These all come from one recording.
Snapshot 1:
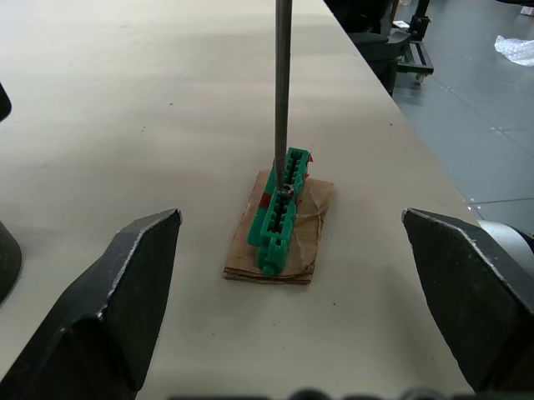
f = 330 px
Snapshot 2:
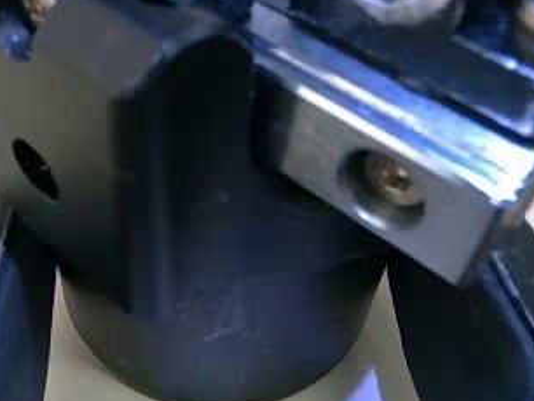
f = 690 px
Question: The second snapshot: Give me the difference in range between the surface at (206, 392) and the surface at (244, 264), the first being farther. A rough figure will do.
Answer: Around 2 cm

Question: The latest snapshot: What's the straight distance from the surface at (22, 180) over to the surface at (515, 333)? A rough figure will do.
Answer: Around 5 cm

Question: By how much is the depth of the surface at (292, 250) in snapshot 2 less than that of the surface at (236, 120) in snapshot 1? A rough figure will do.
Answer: 10 cm

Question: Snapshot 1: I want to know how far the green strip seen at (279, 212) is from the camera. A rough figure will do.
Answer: Around 10 cm

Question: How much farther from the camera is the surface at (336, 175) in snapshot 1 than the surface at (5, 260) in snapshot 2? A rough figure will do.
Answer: 7 cm

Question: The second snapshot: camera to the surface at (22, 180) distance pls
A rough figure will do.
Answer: Around 6 cm

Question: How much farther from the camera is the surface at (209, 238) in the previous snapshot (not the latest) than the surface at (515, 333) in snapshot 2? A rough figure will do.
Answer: 5 cm

